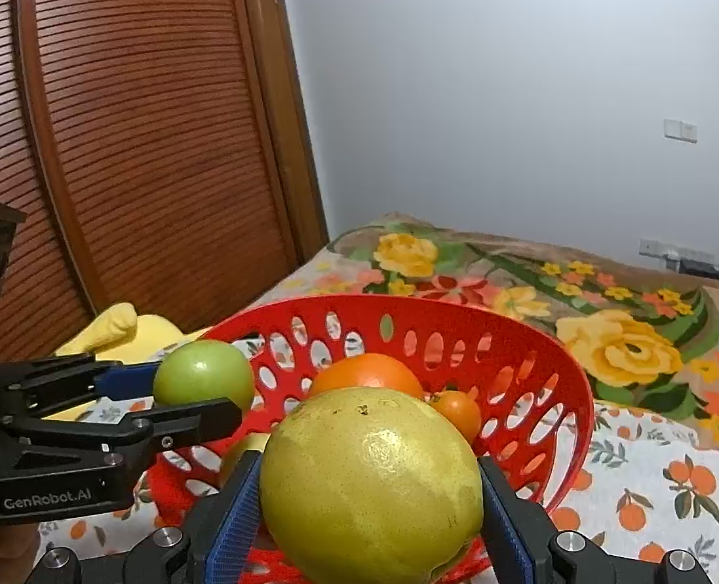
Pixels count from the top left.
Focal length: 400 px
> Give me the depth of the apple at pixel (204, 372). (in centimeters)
Depth: 17.3 centimeters.
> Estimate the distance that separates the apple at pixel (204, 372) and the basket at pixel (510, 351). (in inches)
It comes to 7.2 inches.
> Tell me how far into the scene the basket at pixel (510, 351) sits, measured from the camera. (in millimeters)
The depth is 245 millimeters.
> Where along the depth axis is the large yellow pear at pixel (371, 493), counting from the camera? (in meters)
The camera is 0.082 meters from the large yellow pear at pixel (371, 493).
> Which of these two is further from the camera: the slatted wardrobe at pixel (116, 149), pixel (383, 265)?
The farther one is pixel (383, 265).
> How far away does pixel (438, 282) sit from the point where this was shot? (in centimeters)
It's roughly 114.3 centimeters from the lens.
